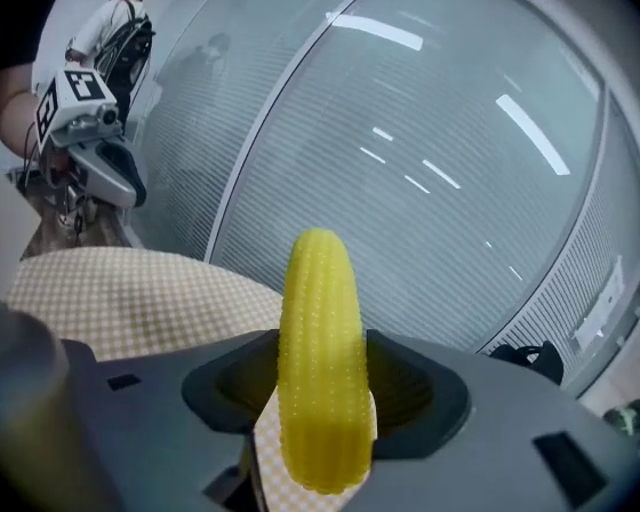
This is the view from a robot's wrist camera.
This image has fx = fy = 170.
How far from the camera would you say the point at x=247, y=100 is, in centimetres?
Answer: 45.0 centimetres
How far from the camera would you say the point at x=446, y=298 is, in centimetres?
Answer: 46.9 centimetres
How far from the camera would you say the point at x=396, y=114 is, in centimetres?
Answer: 36.1 centimetres
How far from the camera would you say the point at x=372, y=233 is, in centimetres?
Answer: 48.3 centimetres
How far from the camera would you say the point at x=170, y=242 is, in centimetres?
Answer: 76.5 centimetres
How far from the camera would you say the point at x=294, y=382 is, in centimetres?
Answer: 7.6 centimetres
